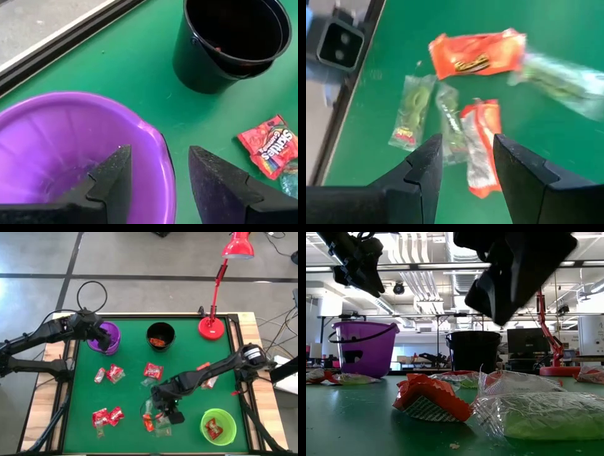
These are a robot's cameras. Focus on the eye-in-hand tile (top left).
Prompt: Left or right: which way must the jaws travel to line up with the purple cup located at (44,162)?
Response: Left.

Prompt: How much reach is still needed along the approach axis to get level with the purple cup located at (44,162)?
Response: 13.9 centimeters.

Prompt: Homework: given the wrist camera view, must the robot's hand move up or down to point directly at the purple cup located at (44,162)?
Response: Down.

